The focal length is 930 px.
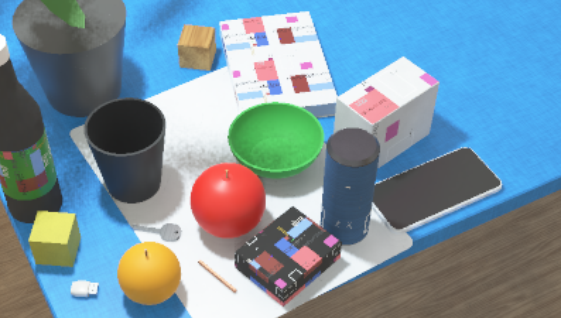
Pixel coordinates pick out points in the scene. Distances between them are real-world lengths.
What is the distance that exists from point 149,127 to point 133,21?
0.877 feet

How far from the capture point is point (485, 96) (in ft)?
3.824

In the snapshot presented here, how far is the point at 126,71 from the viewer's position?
1187 millimetres

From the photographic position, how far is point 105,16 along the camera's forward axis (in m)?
1.076

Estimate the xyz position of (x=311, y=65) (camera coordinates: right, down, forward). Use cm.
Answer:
(3.8, -11.5, 116.5)

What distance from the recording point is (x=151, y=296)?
915mm

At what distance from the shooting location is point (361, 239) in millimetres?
1002

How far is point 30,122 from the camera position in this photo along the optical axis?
923 mm

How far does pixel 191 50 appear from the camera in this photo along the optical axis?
1.167 m

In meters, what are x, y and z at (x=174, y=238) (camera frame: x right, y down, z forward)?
(-0.115, 0.085, 1.003)

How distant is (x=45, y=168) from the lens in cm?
97.6

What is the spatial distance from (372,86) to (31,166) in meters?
0.381

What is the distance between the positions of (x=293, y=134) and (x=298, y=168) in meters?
0.081
